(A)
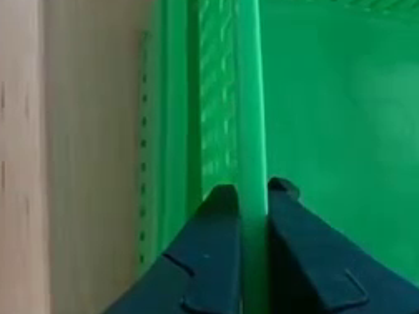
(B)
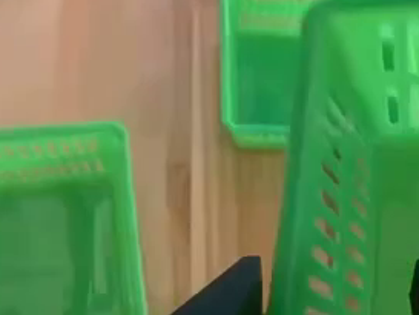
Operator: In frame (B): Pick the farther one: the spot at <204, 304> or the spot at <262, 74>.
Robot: the spot at <262, 74>
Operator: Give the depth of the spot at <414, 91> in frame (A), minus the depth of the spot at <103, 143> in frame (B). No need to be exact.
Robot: -8 centimeters
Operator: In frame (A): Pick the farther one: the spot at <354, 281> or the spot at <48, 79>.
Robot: the spot at <48, 79>
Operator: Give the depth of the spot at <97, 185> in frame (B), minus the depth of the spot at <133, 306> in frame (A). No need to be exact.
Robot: 26 centimeters
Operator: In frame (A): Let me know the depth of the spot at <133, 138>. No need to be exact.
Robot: roughly 18 centimeters
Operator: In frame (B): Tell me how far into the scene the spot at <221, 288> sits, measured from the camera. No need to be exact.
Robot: roughly 9 centimeters
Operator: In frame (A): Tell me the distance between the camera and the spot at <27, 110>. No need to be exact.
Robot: roughly 31 centimeters
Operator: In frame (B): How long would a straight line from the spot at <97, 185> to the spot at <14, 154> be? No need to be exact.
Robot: roughly 5 centimeters
